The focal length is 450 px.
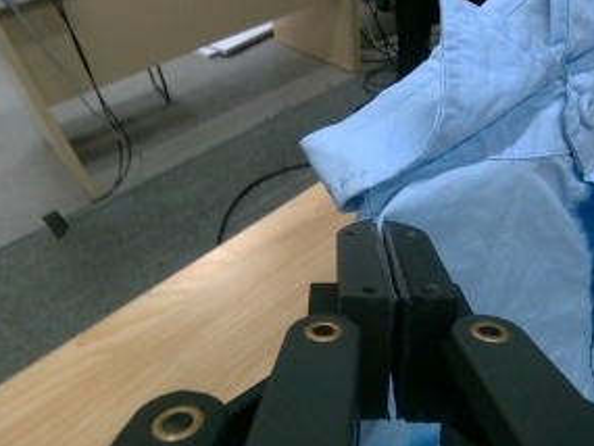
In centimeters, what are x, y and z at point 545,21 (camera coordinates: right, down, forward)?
(8.3, -6.7, 14.4)

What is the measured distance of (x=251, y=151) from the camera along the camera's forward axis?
1607 mm

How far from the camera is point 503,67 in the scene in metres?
0.129

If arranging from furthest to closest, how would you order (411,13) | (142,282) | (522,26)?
(411,13) → (142,282) → (522,26)

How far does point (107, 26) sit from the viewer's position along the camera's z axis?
129.1cm

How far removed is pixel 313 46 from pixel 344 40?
224 mm

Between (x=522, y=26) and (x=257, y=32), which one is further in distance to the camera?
(x=257, y=32)

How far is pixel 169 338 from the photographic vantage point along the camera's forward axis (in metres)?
0.318

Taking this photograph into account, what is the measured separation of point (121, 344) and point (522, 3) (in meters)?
0.305

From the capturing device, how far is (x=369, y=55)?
2.044m

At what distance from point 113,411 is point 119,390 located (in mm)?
14

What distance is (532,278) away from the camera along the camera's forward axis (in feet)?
0.436

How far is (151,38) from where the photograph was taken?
138.3 centimetres

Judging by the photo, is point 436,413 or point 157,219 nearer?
point 436,413

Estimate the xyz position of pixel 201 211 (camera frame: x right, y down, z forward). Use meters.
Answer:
(-0.287, -0.034, 1.407)

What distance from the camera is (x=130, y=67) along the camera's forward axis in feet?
4.555

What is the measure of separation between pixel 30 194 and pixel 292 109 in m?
0.956

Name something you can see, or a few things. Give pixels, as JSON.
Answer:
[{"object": "collar point", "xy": [386, 146]}]
